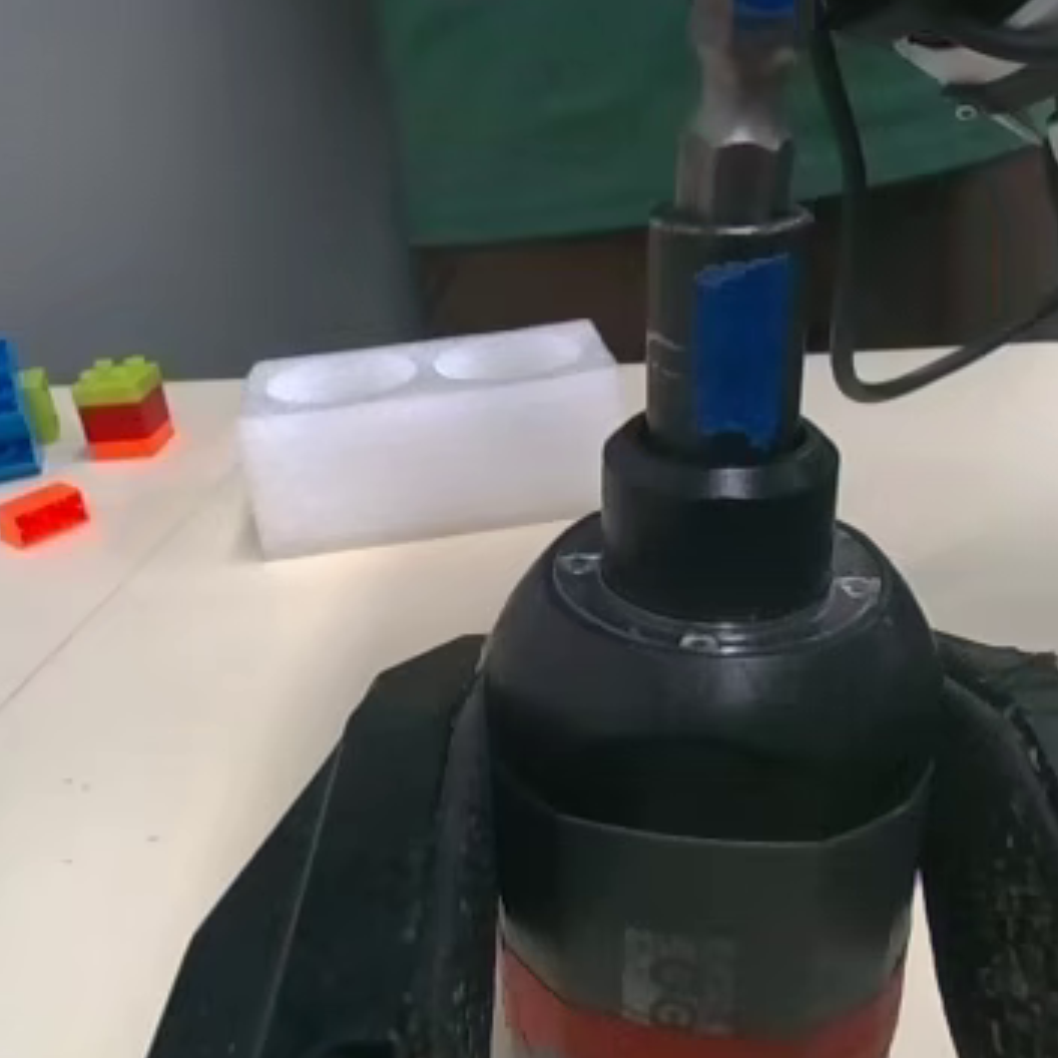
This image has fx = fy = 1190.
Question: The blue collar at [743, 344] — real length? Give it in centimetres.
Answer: 1.0 centimetres

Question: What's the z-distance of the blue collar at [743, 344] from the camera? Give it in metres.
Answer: 0.070 metres

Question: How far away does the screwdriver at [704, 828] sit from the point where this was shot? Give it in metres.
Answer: 0.072 metres

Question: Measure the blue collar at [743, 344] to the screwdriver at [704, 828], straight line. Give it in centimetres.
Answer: 2.9 centimetres

